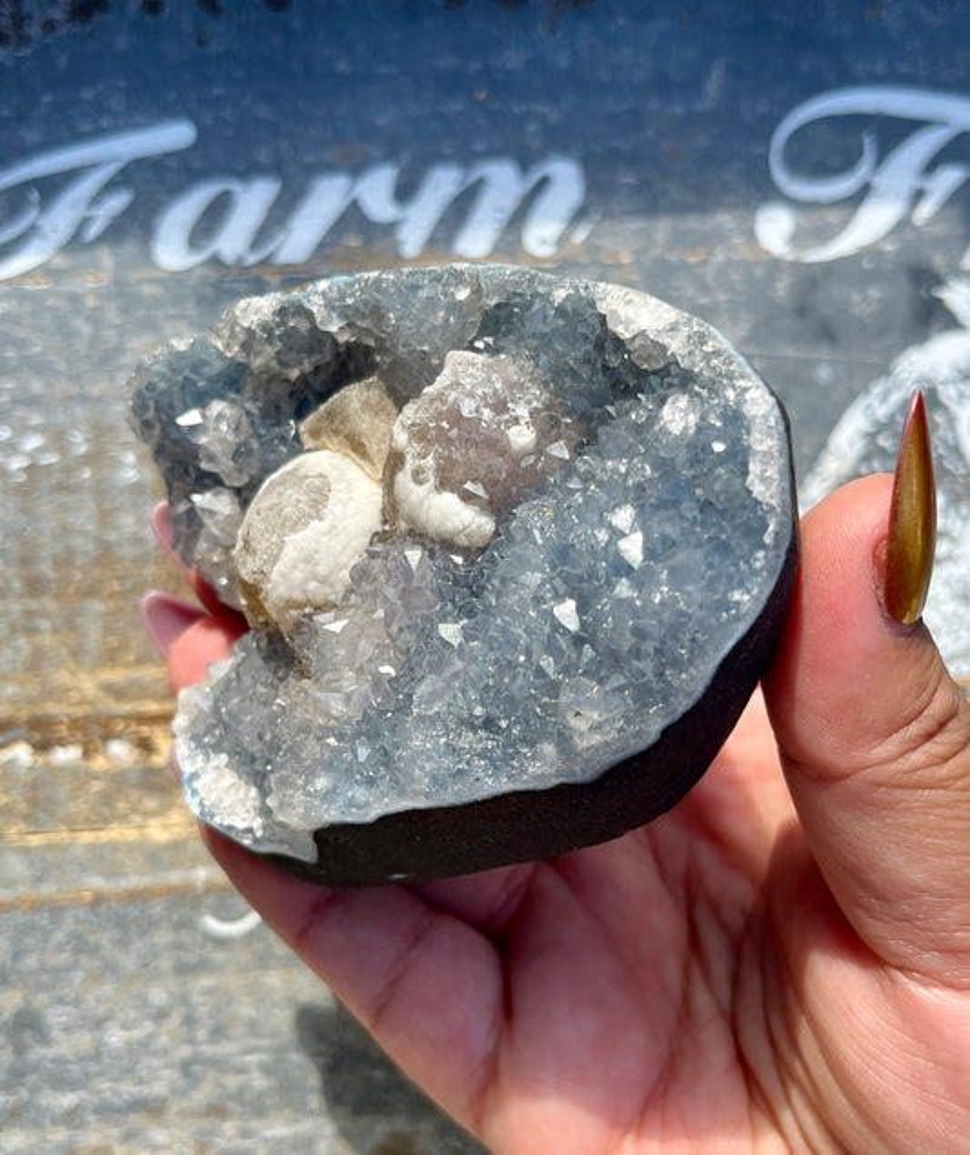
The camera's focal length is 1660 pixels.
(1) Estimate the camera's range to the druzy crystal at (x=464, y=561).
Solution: 21.6 cm
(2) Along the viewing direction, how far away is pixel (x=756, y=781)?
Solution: 26.5 cm
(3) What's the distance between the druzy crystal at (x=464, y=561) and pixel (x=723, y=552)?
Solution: 3.5 cm
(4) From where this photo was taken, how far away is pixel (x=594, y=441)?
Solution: 22.1 cm
